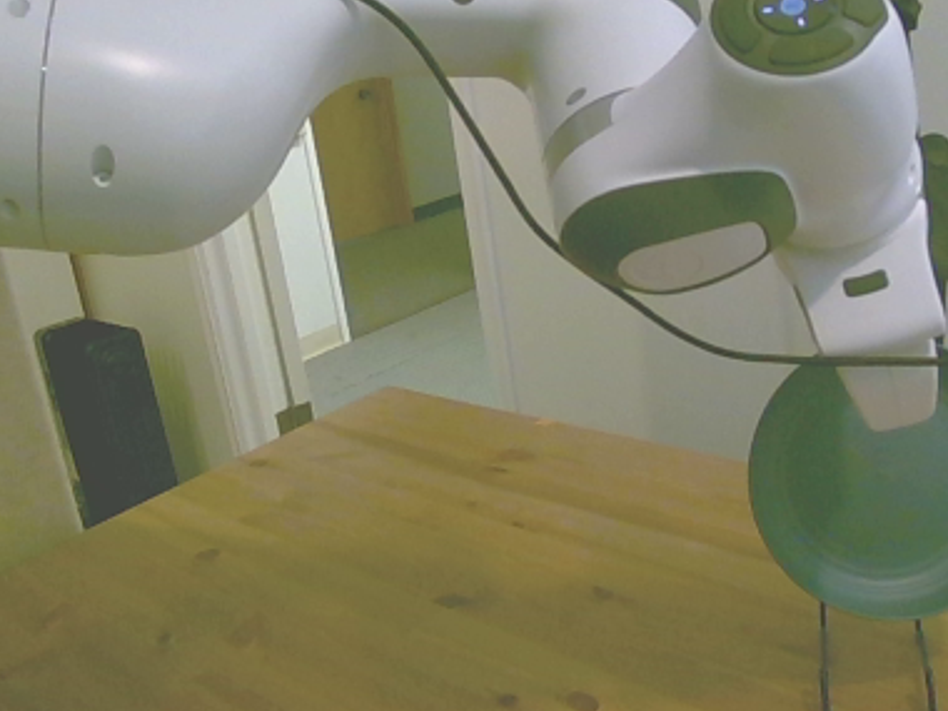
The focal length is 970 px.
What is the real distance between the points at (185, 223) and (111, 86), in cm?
5.8
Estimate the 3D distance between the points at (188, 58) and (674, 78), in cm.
19.7
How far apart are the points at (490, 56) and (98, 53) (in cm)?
20.4
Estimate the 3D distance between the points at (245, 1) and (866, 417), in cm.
37.7
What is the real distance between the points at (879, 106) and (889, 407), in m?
0.191
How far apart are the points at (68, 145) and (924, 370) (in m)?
0.406
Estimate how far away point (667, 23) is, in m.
0.476
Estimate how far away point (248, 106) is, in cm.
37.1
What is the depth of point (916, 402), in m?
0.517
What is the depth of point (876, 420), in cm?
53.2
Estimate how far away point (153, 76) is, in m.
0.351
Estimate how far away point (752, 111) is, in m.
0.397
